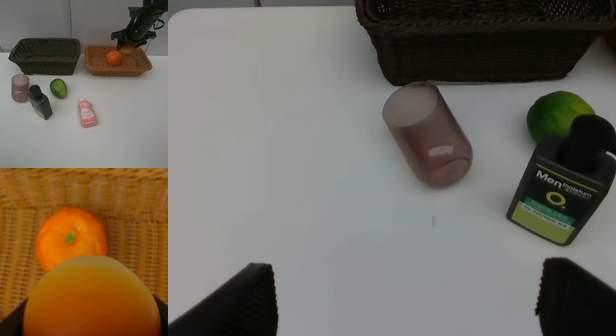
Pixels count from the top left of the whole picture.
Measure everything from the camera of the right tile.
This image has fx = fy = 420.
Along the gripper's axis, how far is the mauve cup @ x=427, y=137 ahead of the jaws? Around 28.5 centimetres to go.
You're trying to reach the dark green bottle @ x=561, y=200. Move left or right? Right, no doubt.
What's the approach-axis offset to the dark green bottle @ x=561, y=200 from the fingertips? Estimated 21.1 centimetres.
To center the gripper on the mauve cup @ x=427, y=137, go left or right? It's right for the mauve cup @ x=427, y=137.
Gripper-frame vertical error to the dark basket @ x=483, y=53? Just 0.8 centimetres up.
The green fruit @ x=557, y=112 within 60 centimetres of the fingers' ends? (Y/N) Y
